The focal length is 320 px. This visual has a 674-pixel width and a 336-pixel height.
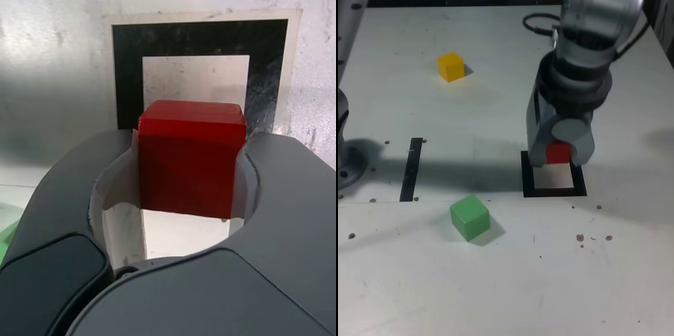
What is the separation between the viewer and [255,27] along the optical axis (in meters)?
0.176

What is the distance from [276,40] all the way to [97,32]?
0.102 m

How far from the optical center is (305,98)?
0.623ft

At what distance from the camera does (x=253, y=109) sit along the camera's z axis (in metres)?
0.195

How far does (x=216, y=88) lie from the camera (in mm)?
191

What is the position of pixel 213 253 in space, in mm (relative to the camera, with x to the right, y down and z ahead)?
(9, 17, 64)

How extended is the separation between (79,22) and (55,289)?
0.544 ft

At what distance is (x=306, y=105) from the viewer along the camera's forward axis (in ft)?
0.628

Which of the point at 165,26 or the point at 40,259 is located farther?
the point at 165,26

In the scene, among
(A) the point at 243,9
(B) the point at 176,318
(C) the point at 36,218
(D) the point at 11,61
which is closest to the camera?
(B) the point at 176,318

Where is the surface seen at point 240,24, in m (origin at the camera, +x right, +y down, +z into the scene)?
(0.040, -0.079, 0.176)

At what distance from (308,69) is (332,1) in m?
0.034

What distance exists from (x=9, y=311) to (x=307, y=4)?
0.190 m

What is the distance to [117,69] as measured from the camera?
0.191 meters

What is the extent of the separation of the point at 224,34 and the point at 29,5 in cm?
11.6

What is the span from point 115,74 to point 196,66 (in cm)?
4.9

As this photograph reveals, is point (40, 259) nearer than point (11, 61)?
Yes

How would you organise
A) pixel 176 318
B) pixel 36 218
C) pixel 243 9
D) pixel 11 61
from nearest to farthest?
pixel 176 318 < pixel 36 218 < pixel 243 9 < pixel 11 61

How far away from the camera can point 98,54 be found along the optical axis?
0.616 feet

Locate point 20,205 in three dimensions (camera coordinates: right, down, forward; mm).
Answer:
(-116, 30, 239)

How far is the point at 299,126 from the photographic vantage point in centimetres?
19.7

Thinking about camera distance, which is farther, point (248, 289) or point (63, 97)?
point (63, 97)

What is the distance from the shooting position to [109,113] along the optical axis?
0.203m
